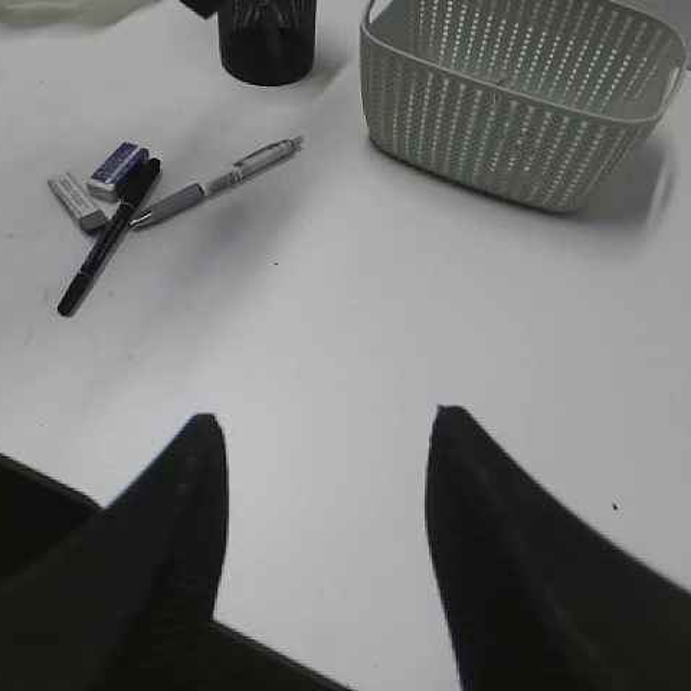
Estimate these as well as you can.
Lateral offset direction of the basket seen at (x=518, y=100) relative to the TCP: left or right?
right
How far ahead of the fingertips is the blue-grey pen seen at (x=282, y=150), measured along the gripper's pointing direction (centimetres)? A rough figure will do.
approx. 41 centimetres
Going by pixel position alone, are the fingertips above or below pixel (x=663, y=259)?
below
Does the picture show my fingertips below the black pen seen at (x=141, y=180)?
yes
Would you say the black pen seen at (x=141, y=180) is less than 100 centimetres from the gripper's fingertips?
yes
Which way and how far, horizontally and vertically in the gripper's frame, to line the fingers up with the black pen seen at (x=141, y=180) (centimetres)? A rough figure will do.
left 12 centimetres, down 4 centimetres
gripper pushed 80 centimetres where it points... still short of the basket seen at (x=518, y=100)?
no
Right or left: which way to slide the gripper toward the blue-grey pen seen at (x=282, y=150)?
left
